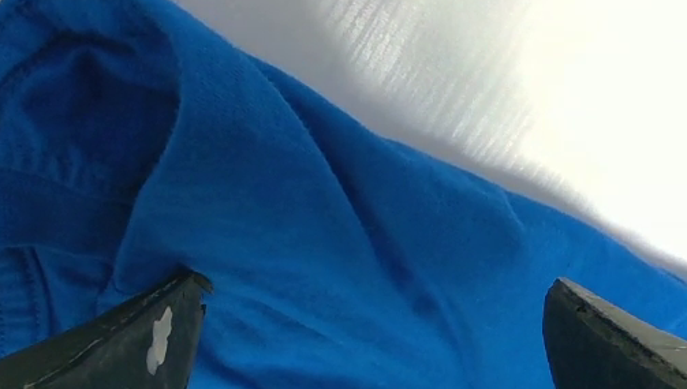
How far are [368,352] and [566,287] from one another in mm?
66

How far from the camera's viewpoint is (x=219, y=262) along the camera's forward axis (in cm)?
14.1

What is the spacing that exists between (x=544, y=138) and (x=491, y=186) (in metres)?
0.029

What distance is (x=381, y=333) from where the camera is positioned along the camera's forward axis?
0.566ft

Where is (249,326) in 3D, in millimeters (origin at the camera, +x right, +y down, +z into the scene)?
(-25, 36, 158)

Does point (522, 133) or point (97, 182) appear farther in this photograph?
point (522, 133)

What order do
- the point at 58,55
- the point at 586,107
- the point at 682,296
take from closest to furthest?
the point at 58,55, the point at 586,107, the point at 682,296

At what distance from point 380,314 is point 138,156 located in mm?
81

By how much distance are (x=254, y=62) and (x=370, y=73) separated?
34 mm

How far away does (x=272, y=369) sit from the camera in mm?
168

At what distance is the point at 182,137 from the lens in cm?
11.9

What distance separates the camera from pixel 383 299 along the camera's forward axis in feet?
0.544

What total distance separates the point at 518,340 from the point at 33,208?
15.0 cm

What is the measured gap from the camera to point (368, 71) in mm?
148

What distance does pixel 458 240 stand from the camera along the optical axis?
0.540 ft

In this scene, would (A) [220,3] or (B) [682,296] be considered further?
(B) [682,296]

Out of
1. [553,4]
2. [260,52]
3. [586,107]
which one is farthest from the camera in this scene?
[586,107]

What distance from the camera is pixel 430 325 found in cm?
17.8

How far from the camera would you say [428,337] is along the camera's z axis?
0.591 feet

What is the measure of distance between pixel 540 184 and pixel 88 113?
13.4 cm

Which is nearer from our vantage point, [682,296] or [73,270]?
[73,270]

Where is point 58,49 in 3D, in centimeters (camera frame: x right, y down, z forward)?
(-5.3, -2.7, 11.3)

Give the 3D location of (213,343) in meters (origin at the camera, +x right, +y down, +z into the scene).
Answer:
(-0.034, 0.040, 0.157)
